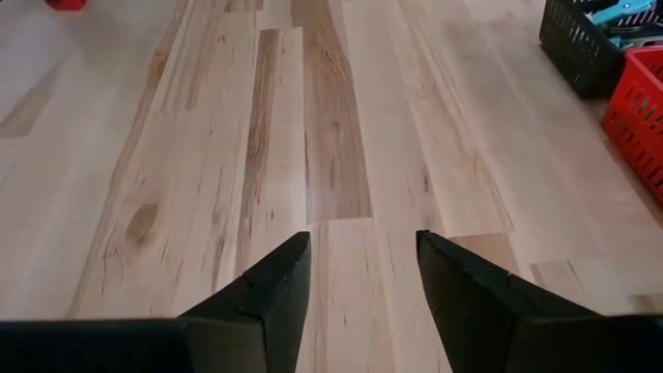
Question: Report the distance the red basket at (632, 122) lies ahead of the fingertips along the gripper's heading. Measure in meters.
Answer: About 0.13m

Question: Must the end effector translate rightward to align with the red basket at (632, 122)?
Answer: Yes

